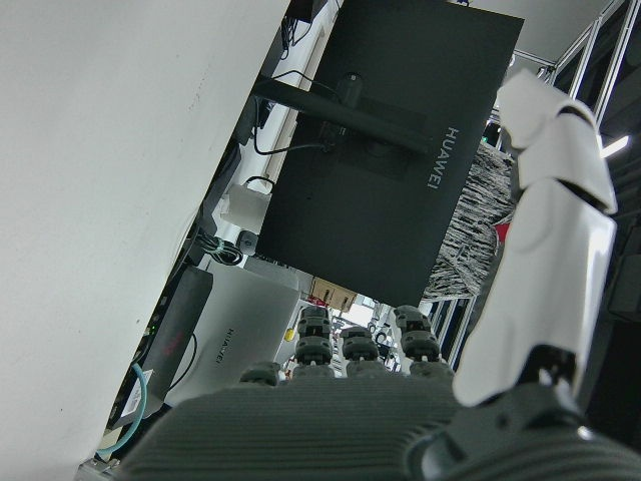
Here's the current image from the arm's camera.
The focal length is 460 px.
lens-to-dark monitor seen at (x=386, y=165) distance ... 0.802 metres
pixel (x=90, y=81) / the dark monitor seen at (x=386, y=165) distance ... 0.544 metres
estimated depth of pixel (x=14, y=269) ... 0.331 metres
